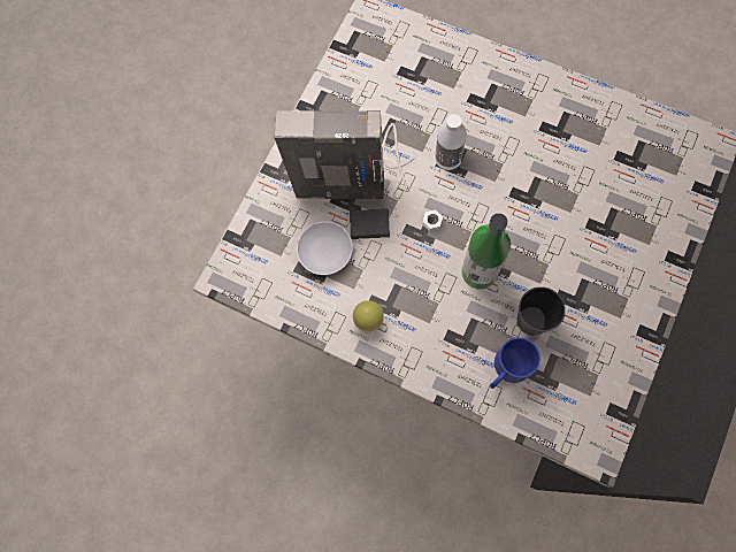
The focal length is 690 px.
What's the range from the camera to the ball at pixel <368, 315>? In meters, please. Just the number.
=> 1.39
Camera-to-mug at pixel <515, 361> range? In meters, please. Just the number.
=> 1.41
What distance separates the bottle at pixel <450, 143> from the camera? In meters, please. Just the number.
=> 1.42
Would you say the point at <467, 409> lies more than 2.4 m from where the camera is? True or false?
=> false
